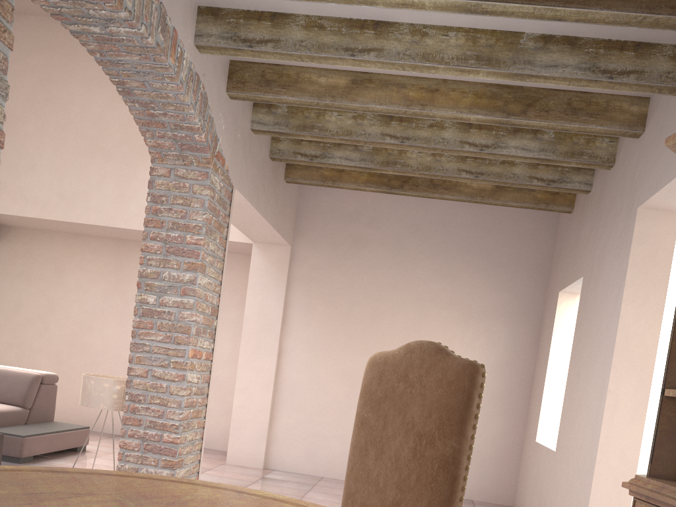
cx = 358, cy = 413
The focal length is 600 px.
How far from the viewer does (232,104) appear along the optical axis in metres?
3.85

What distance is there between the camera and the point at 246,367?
6012mm

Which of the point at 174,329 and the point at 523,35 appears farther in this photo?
the point at 174,329

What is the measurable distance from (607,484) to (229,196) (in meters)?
3.04

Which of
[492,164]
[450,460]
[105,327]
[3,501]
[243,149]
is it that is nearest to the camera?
[3,501]

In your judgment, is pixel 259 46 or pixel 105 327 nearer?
pixel 259 46

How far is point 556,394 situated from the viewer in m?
5.24

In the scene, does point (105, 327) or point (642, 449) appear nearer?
point (105, 327)

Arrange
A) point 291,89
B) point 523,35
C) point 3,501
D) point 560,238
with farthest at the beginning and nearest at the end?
point 560,238
point 291,89
point 523,35
point 3,501

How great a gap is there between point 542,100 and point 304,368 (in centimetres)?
330

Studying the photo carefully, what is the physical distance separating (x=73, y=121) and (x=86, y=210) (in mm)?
910

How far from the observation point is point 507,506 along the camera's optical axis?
19.2 ft

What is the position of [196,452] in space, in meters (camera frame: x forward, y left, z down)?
(4.13, 1.12, 0.27)

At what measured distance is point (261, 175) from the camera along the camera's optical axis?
4660mm

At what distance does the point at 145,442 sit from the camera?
12.5ft

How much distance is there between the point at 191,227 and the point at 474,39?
1.90m

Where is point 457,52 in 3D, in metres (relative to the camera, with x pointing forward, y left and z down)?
(3.05, -0.51, -1.84)

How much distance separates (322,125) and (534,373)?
3002mm

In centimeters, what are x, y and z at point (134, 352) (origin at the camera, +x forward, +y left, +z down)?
(379, 142, -39)

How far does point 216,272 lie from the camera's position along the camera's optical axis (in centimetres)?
399

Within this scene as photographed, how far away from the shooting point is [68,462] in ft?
16.8

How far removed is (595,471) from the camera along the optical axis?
3.51m

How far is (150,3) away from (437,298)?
144 inches
